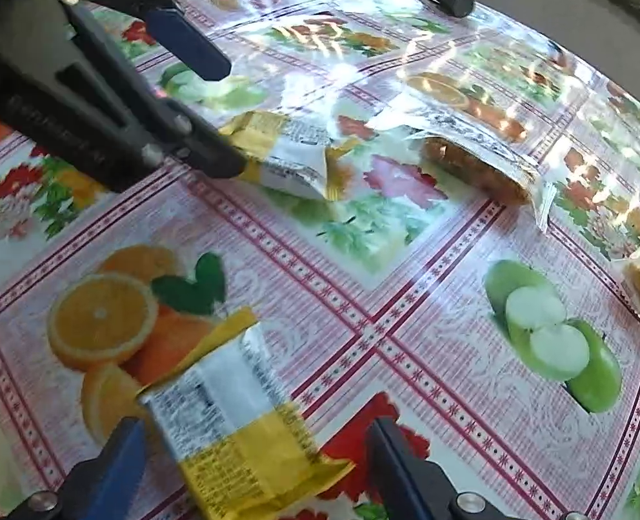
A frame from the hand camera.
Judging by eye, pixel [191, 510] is 100 mm from the camera.
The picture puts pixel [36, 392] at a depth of 115 mm.
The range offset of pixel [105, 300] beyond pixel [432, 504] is 72 mm.
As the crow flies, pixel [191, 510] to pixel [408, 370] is 88 mm.
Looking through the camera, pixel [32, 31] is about 62 mm away.
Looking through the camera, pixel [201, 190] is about 177 mm away.
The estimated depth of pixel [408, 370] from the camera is 135 mm.
